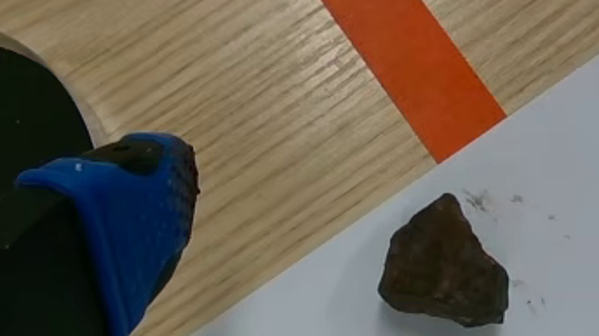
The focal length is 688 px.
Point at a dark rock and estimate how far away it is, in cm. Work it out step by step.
Pixel: (445, 265)
Endpoints: (391, 244), (505, 271)
Span in the image = √((505 - 391)² + (271 - 244)²) = 117 px
Actual span ≈ 2.4 cm
Depth = focal length · actual span / span in the image = 688 · 2.4 / 117 = 14.1 cm
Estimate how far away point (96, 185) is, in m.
0.089
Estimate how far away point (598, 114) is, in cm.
15.9
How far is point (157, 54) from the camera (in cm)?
15.9
